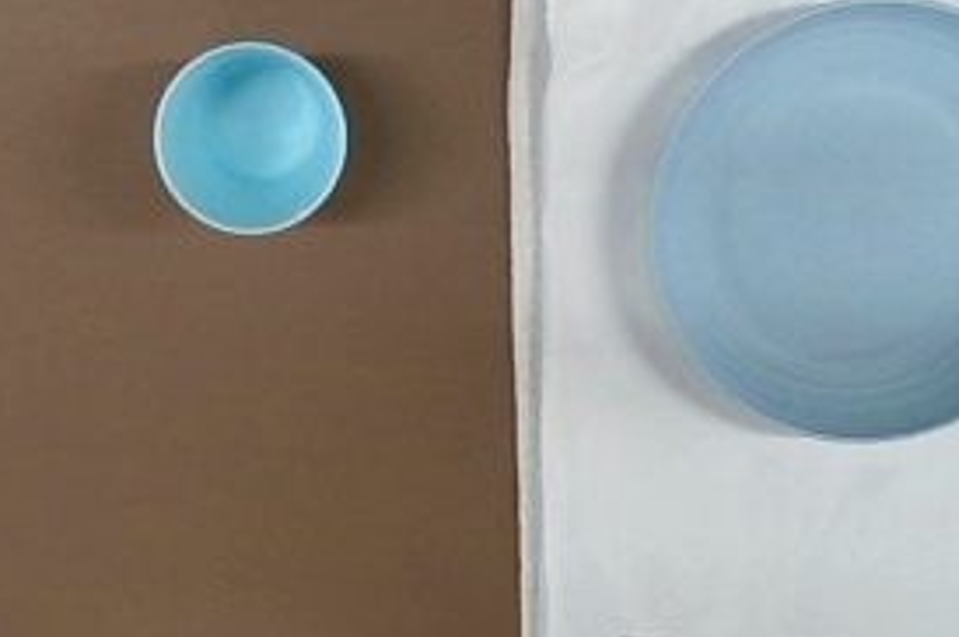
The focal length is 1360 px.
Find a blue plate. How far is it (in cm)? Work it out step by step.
Location: (876, 190)
Endpoints: (875, 1), (875, 435)
Size in pixels = 435 - 1 = 434 px
Real size: about 19.4 cm
Depth = focal length * real size / size in pixels = 1360 * 19.4 / 434 = 60.8 cm
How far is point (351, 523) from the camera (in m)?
0.635
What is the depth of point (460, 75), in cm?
61.3
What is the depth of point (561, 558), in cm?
62.7
